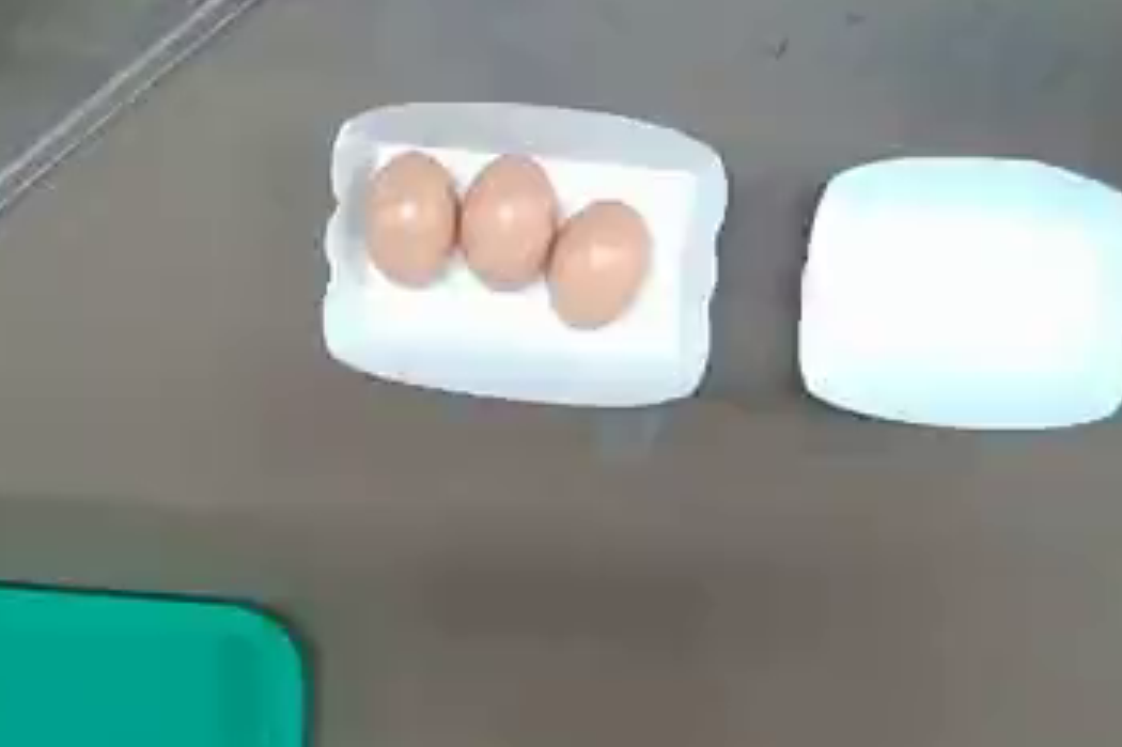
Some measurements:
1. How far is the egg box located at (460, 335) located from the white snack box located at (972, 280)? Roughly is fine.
23 centimetres
